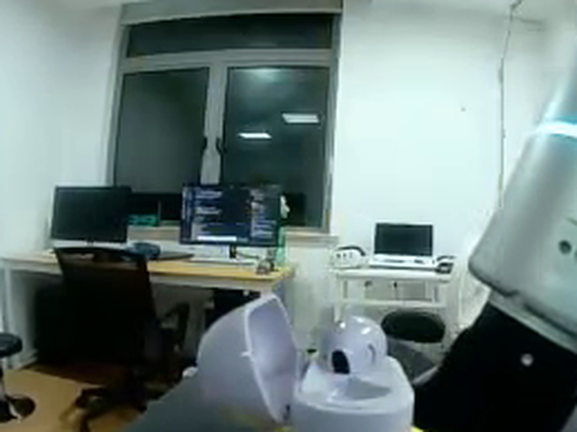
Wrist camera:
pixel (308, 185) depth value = 3.02 m
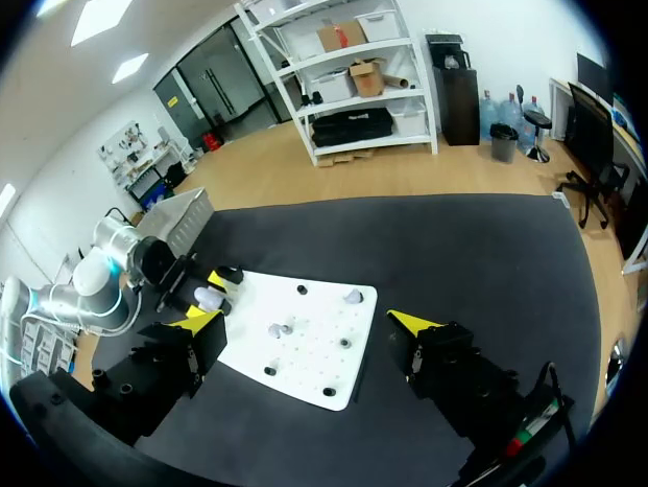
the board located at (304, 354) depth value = 0.25 m
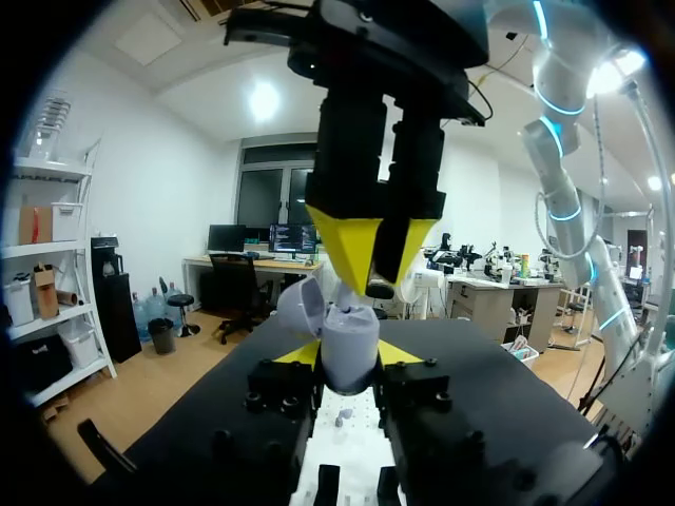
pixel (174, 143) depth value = 1.72 m
